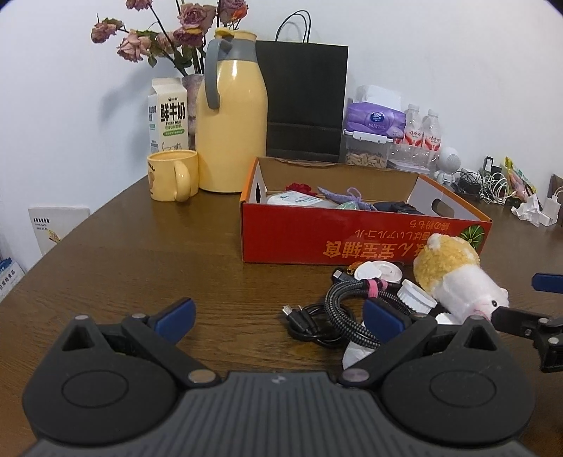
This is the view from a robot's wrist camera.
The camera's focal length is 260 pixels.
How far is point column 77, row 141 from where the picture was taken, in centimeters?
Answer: 64.8 centimeters
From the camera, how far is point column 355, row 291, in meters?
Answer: 0.224 meters
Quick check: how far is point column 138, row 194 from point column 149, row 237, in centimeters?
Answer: 18.8 centimeters
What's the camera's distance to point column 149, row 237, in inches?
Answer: 12.5 inches
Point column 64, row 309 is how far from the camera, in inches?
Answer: 7.3 inches
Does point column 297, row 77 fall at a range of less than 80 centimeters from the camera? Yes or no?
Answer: yes
